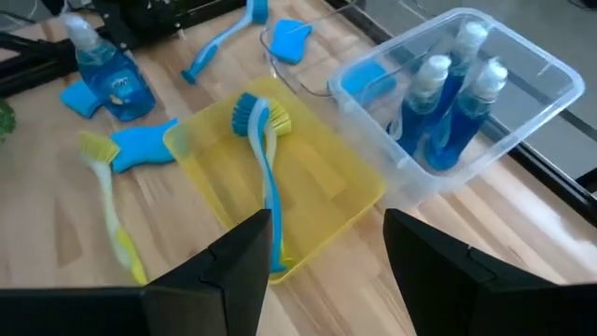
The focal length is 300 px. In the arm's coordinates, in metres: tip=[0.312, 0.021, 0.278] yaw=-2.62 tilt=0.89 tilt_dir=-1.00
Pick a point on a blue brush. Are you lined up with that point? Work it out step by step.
Blue brush: at (252, 125)
Going straight down, the gripper lands at: (328, 306)
Offset right in the image ≈ -0.100 m
Offset up in the image ≈ 0.228 m
Image right, in the arm's axes = (cos(yaw), sin(yaw)) = (cos(-2.62), sin(-2.62)) = (-0.867, -0.498)
Image up, in the arm's axes = (-sin(yaw), cos(yaw)) = (0.498, -0.867)
Move = offset right × image right + offset up × image up = -0.100 × (-0.867, -0.498) + 0.228 × (0.498, -0.867) = (0.200, -0.148) m
Goal = tip + move = (0.312, 0.021) + (0.200, -0.148) = (0.512, -0.127) m
Length of the move = √(0.200² + (-0.148)²) = 0.249 m
Lined up (within 0.02 m)? 0.249 ≥ 0.02, so no
